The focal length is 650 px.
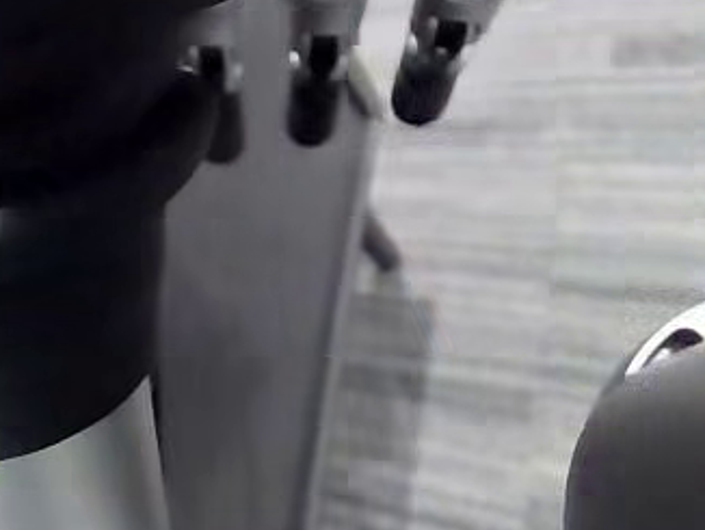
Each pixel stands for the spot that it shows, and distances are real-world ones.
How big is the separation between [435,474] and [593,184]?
0.287 meters

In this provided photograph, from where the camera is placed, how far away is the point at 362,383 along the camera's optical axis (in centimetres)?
64.0

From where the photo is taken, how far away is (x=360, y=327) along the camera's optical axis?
0.652 m

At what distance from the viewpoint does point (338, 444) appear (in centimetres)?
63.6

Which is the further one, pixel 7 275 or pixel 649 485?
pixel 649 485

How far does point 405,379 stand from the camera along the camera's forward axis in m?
0.627

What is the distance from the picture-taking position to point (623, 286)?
579 millimetres

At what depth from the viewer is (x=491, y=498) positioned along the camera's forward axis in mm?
583

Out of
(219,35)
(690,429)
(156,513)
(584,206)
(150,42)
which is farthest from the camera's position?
(584,206)

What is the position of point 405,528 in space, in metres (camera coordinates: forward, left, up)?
(0.603, -0.042, -0.227)

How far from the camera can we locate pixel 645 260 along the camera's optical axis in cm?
57.7

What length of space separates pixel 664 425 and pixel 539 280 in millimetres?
469

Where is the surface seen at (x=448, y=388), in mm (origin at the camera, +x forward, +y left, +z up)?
(612, -82, -108)

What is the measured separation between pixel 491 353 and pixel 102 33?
58.1cm

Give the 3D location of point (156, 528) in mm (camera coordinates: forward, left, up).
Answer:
(91, 27, -36)

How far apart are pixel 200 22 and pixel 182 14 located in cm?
5.2

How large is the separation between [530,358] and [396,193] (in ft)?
0.642

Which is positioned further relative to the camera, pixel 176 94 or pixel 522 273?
pixel 522 273

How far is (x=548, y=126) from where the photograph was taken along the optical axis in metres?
0.625

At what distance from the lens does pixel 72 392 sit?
0.066m

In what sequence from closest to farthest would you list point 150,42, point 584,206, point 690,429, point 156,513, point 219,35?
point 150,42, point 156,513, point 219,35, point 690,429, point 584,206

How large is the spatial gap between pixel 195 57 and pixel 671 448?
11.9 centimetres
